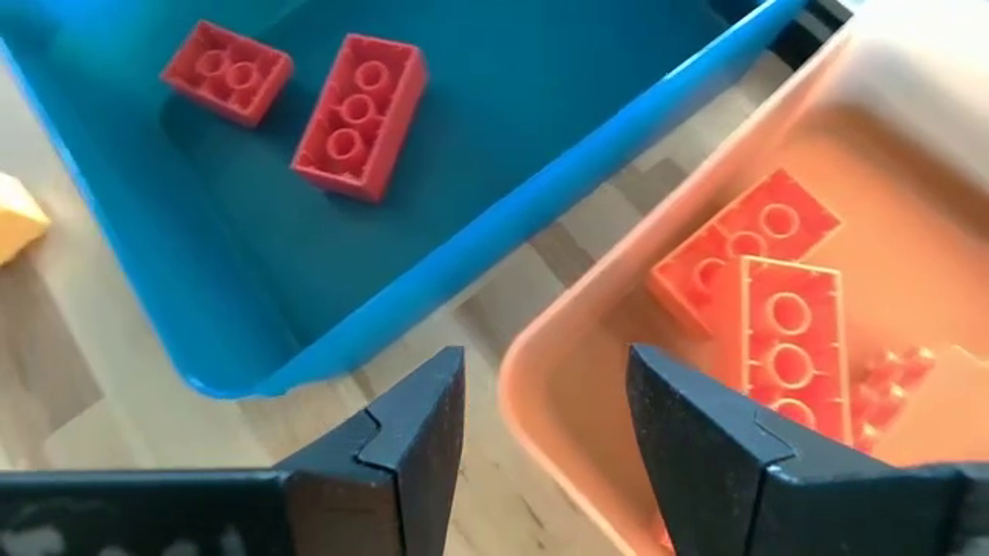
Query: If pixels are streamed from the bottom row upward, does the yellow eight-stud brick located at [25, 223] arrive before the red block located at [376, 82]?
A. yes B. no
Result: A. yes
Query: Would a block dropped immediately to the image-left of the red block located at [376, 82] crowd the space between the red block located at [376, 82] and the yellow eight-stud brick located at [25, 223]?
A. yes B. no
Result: A. yes
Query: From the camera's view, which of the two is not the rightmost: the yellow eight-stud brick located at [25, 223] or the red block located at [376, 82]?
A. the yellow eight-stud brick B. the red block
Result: A. the yellow eight-stud brick
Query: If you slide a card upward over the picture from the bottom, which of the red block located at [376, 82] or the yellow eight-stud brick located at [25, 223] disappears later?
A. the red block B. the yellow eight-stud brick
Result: A. the red block
